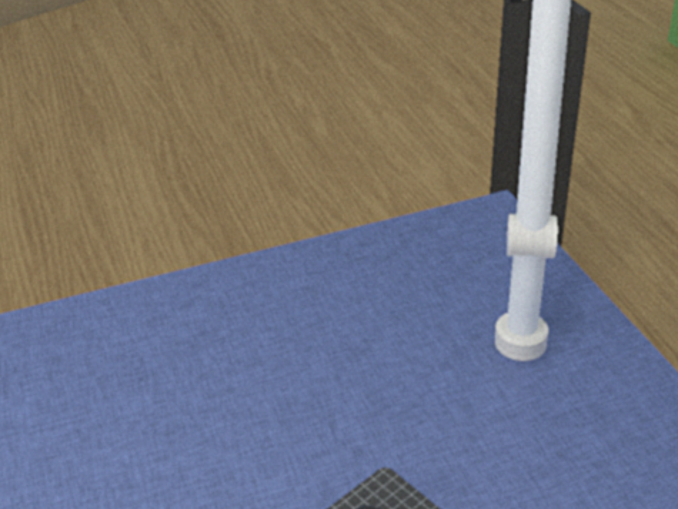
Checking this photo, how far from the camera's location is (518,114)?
249.1 centimetres

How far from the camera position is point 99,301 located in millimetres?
1472

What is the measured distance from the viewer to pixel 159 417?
4.223 feet

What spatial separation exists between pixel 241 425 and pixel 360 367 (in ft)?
0.602

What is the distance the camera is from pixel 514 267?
4.214 feet

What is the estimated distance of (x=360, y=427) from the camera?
126.5 cm

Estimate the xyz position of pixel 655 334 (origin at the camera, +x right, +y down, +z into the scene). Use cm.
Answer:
(81.5, 20.5, 257.3)

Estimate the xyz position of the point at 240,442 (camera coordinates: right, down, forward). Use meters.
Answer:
(-0.123, 0.235, 1.250)

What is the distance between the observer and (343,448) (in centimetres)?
123.8

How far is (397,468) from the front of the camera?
3.975 ft

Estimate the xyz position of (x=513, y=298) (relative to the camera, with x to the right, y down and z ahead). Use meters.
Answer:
(0.229, 0.058, 1.312)

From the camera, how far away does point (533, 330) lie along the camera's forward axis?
133.7 cm

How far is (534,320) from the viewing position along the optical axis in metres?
1.326
